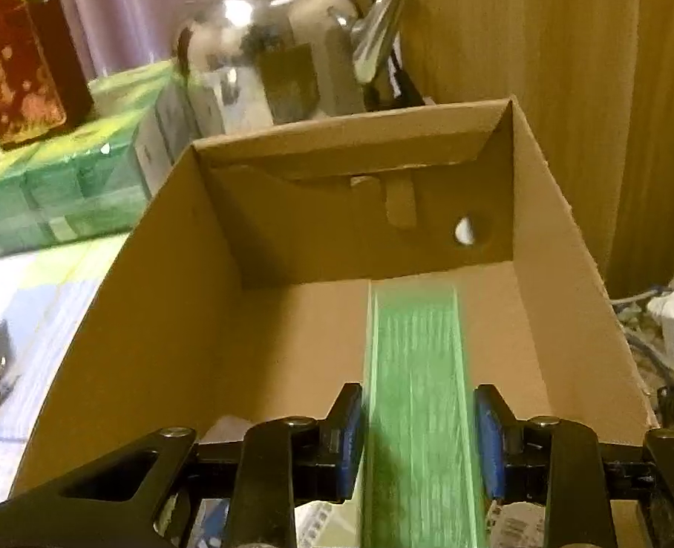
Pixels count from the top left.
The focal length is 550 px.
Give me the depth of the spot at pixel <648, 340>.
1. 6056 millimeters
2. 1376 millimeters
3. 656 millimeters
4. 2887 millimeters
3
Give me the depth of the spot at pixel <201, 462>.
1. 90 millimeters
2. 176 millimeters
1
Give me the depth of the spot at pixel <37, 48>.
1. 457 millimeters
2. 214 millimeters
1
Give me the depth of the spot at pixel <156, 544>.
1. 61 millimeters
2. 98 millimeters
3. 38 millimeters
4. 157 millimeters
1
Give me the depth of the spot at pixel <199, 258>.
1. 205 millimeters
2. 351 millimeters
2
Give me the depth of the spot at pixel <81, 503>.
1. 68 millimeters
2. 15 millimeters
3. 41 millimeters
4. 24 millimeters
1
